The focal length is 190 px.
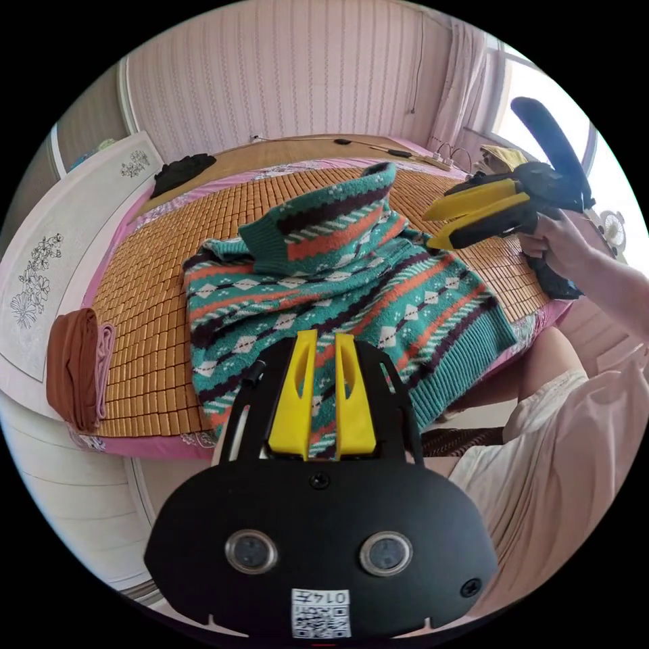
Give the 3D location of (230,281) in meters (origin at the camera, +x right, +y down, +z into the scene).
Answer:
(-0.189, -0.094, 0.332)

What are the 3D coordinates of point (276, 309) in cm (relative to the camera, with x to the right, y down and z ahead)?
(-8.4, -3.3, 30.4)

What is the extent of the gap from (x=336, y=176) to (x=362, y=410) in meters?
0.879

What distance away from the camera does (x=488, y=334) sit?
0.317 metres

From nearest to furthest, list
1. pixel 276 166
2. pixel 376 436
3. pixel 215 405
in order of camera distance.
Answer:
pixel 376 436
pixel 215 405
pixel 276 166

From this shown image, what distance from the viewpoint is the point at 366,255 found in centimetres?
36.3

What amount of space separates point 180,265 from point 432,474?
0.622 meters

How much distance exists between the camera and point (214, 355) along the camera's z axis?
0.280 meters

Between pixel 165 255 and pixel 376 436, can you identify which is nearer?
pixel 376 436

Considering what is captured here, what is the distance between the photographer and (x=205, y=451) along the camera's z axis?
0.258 m

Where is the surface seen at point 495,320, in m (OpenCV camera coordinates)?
(0.368, -0.021, 0.324)

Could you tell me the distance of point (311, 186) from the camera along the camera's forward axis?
59.6 cm

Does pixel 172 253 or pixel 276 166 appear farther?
pixel 276 166

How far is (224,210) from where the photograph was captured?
52.9 cm

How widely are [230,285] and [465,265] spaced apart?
51.0cm

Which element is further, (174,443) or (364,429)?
(174,443)

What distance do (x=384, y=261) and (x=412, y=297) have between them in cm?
9.3

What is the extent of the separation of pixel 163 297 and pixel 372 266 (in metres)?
0.499

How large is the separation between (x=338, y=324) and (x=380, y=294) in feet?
0.307

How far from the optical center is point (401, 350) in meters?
0.289

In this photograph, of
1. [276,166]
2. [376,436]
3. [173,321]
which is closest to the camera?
[376,436]

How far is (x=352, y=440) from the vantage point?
63 mm

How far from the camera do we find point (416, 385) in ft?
0.908
